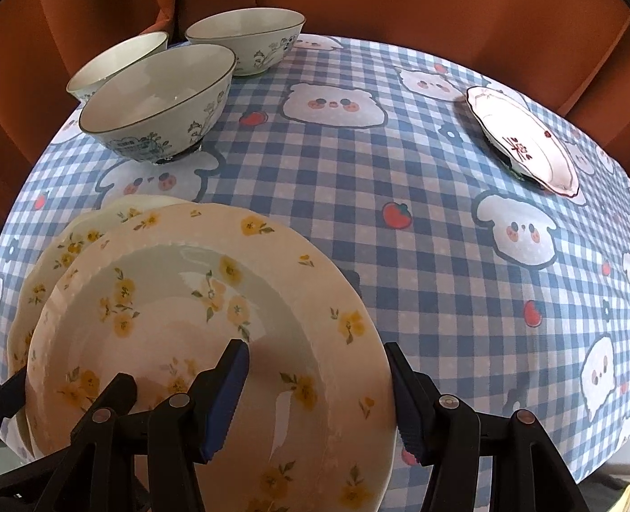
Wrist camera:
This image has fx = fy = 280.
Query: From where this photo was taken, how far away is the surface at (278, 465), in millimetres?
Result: 95 mm
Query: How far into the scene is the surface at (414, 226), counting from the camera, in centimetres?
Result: 19.3 cm
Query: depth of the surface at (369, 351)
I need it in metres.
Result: 0.096 m
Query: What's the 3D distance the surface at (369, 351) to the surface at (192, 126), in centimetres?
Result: 16.8 cm
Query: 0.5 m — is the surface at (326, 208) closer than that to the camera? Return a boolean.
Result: true
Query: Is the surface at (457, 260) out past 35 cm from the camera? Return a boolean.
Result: false
